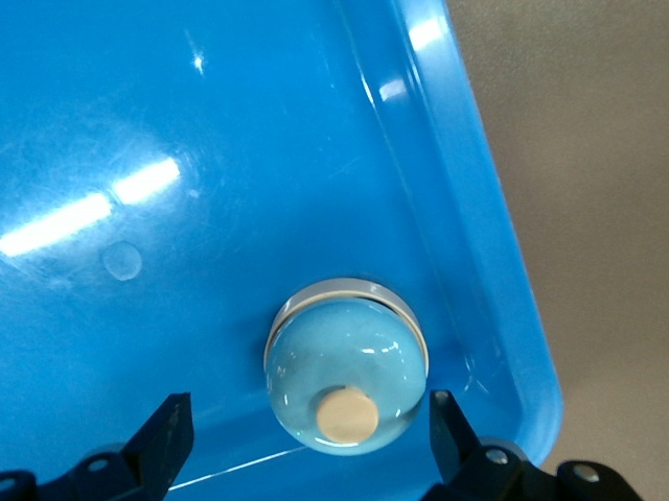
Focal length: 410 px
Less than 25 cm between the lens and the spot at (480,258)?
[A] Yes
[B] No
A
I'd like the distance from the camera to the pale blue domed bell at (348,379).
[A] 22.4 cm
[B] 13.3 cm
B
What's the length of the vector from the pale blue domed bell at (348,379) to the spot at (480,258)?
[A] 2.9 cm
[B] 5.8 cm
B
